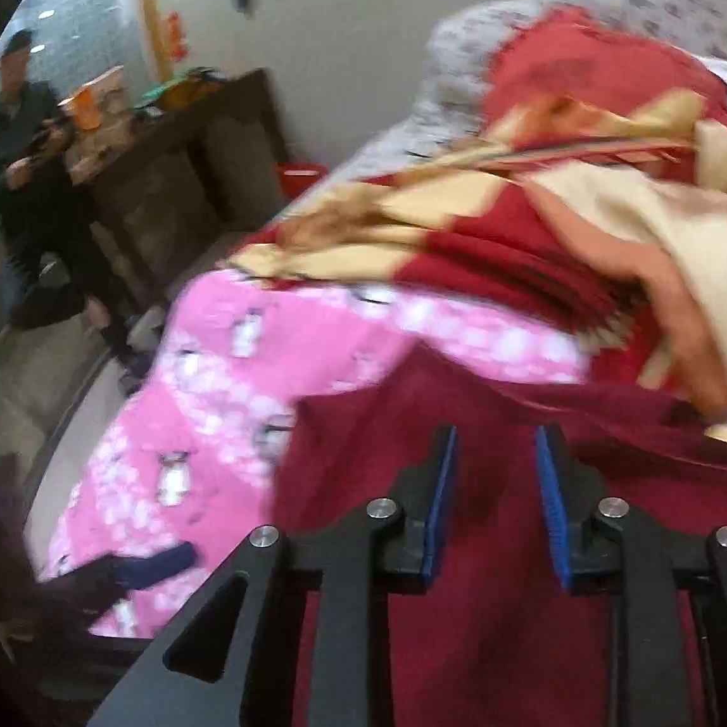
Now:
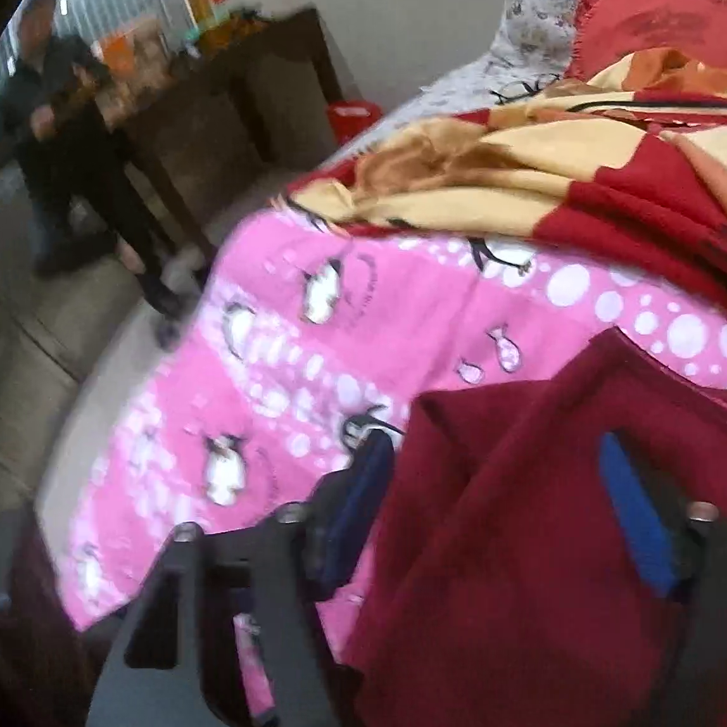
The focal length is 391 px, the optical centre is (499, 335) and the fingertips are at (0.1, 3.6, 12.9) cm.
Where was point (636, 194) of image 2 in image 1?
[477, 235]
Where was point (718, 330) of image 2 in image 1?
[539, 337]
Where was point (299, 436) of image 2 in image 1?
[226, 447]
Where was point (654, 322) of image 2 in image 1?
[482, 336]
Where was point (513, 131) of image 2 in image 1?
[403, 192]
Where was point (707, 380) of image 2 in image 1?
[524, 378]
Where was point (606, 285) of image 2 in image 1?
[447, 311]
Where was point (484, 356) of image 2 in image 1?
[349, 373]
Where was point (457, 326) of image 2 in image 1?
[334, 352]
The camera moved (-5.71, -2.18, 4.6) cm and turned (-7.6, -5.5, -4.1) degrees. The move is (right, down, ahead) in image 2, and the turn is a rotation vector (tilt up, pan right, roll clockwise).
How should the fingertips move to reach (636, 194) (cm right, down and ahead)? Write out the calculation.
Same point in image 1: (477, 235)
Lens distortion: too large to triangulate
Estimated depth ≈ 18.1 cm
Right of the camera ≈ 7.0 cm
Down from the camera ≈ -7.2 cm
Offset = (right, down, depth) - fingertips = (7.0, -7.2, 18.1) - (0.1, 3.6, 12.9) = (6.9, -10.8, 5.2) cm
Between the fingers? no
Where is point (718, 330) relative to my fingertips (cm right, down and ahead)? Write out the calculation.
Same point in image 1: (539, 337)
Lens distortion: too large to triangulate
Estimated depth ≈ 16.0 cm
Right of the camera ≈ 10.1 cm
Down from the camera ≈ -0.2 cm
Offset = (right, down, depth) - fingertips = (10.1, -0.2, 16.0) - (0.1, 3.6, 12.9) = (10.0, -3.8, 3.1) cm
Between the fingers? no
